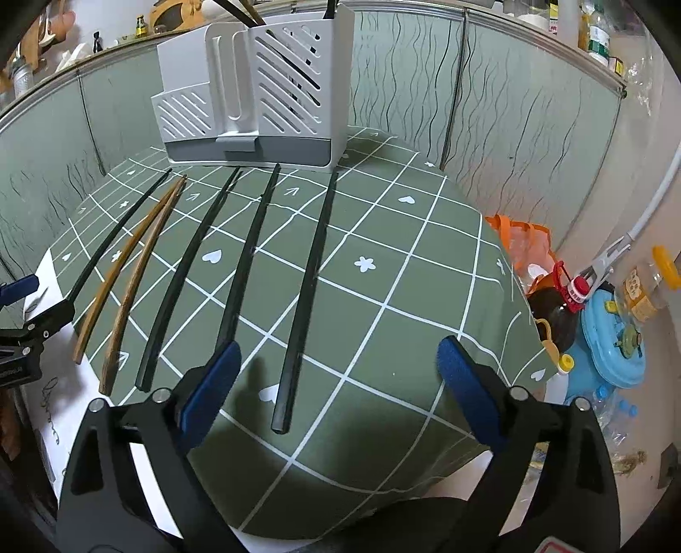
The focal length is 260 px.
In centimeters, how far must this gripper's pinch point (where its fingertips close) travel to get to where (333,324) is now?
1.9

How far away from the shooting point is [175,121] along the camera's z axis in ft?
0.780

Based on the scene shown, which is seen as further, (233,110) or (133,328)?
(233,110)

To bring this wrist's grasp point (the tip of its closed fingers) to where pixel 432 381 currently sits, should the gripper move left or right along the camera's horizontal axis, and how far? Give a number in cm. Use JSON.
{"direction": "right", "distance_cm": 4.8}

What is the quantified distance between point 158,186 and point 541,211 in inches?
33.10

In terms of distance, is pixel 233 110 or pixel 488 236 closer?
pixel 488 236

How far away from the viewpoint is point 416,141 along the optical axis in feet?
1.986

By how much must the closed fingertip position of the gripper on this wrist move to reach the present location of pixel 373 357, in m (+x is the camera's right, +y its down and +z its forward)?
(0.018, 0.008, 0.003)

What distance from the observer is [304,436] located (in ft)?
0.342

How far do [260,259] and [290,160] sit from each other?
14.1cm

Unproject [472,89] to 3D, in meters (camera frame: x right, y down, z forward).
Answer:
(0.310, -0.424, 0.436)

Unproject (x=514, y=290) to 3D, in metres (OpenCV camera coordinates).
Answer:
(0.147, 0.015, 0.182)

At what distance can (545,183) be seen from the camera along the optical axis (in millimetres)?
496

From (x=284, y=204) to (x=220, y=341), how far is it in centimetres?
13.4

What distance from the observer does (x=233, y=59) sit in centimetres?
17.8

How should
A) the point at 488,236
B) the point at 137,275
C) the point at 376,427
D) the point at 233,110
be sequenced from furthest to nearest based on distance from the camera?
the point at 233,110
the point at 488,236
the point at 137,275
the point at 376,427

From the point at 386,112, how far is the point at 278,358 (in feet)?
2.186

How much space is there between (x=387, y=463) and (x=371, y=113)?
723 millimetres

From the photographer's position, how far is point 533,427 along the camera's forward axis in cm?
5.0

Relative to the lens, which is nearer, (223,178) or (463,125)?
(223,178)

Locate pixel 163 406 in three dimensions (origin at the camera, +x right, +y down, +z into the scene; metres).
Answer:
(-0.055, 0.042, 0.060)

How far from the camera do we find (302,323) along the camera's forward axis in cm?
14.5

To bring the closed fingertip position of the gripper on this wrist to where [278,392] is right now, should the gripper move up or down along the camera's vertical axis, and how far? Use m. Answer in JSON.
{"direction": "down", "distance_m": 0.023}

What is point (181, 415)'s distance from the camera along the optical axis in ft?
0.202

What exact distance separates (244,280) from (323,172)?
0.156 metres

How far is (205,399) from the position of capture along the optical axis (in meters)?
0.076

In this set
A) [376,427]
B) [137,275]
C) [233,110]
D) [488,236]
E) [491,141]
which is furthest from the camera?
[491,141]
